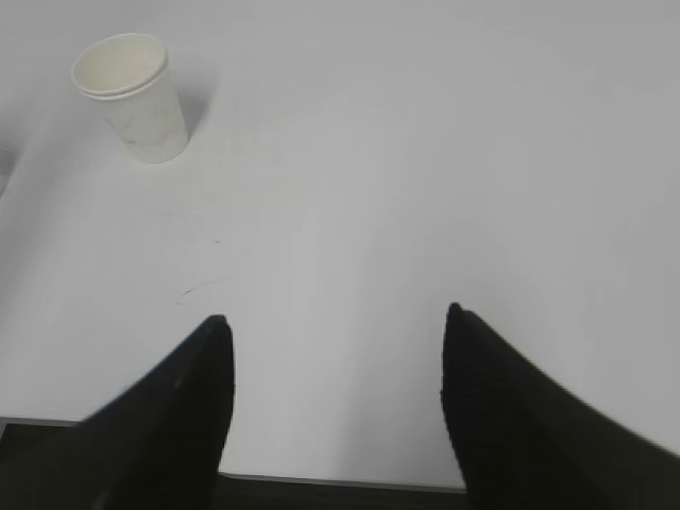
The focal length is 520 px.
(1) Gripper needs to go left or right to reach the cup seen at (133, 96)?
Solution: left
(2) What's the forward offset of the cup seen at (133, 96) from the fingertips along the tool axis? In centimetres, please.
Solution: 31 centimetres
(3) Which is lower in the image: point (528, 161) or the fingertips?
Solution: the fingertips
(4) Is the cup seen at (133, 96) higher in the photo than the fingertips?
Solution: yes
